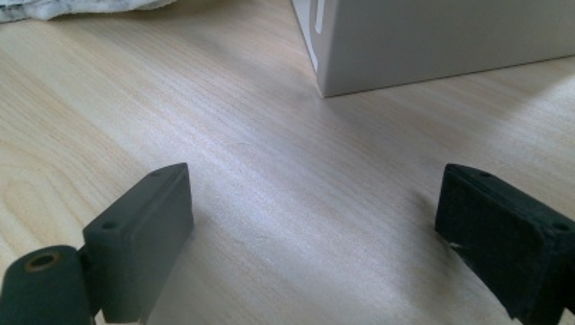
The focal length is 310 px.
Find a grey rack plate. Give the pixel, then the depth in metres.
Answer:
(438, 36), 0.114 metres

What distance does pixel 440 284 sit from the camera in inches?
3.72

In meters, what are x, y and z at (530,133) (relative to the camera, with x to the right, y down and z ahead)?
(0.096, -0.011, 0.121)

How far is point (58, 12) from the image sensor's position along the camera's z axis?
0.15 meters

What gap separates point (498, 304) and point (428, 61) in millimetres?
89

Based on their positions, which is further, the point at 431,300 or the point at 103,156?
the point at 103,156

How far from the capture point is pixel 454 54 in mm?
124

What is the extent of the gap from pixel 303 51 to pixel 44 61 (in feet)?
0.39

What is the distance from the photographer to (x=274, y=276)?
0.10 m

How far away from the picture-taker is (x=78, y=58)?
0.461 ft

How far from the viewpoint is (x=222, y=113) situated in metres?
0.12

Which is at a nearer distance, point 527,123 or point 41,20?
point 527,123

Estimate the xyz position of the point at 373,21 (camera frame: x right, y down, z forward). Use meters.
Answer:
(0.029, -0.048, 0.103)

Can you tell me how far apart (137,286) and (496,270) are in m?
0.08

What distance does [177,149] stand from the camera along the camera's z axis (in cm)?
11.7

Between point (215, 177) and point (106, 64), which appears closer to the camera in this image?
point (215, 177)

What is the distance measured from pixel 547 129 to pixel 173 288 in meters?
0.15

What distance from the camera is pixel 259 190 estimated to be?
10.9cm
